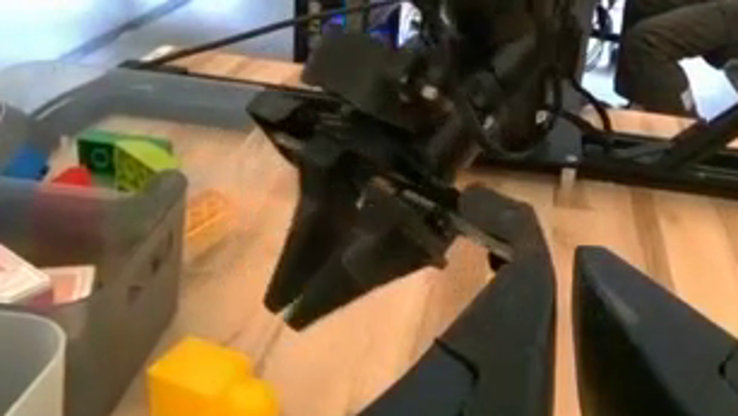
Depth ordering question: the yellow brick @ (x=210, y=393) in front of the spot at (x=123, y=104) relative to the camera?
Yes

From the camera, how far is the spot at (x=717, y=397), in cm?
Roughly 6.2 centimetres from the viewpoint.

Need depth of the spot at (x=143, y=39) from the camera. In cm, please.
Depth: 341.9 centimetres.

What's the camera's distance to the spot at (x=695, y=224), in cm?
About 59.9 centimetres from the camera.

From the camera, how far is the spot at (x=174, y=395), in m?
Roughly 0.395 metres.

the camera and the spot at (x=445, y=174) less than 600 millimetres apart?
Yes

